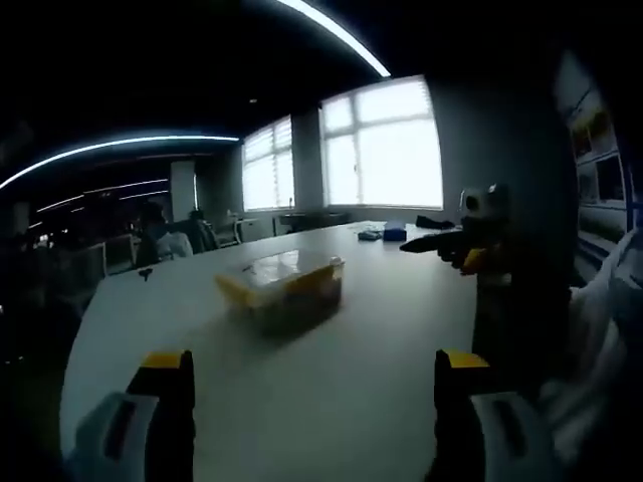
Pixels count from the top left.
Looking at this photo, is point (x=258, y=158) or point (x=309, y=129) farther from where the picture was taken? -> Point (x=258, y=158)
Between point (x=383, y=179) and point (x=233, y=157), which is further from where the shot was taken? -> Point (x=233, y=157)
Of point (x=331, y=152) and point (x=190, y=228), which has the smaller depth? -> Point (x=190, y=228)
